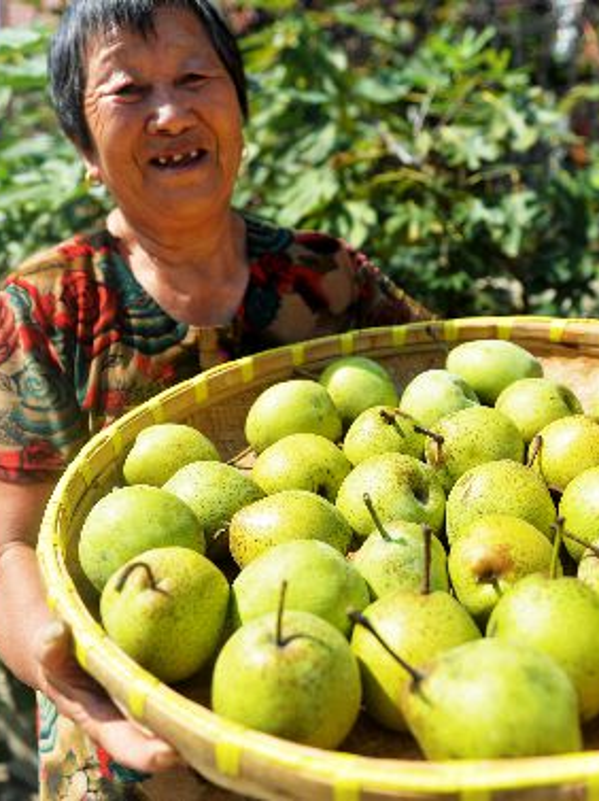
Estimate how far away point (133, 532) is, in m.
0.485
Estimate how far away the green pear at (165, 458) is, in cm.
57.6
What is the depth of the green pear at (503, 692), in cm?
35.2
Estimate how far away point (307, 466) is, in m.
0.584
